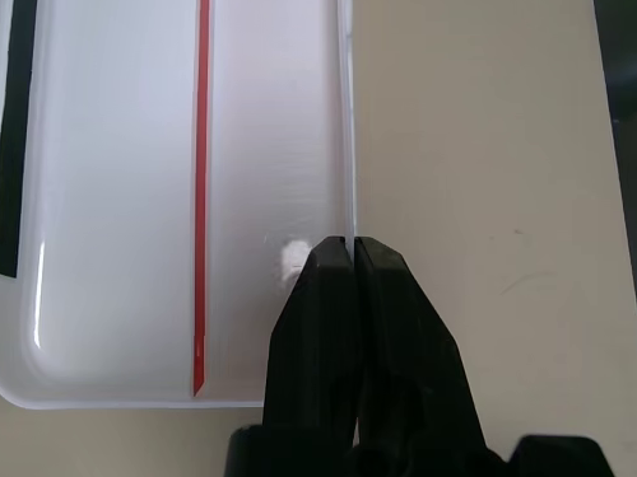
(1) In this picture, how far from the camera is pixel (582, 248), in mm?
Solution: 142 mm.
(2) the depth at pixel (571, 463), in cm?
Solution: 6.3 cm.
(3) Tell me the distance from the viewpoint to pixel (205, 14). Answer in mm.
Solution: 146 mm.
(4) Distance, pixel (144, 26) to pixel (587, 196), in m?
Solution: 0.139 m.
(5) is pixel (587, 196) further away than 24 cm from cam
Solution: No.
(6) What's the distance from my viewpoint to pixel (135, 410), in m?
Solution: 0.134 m.
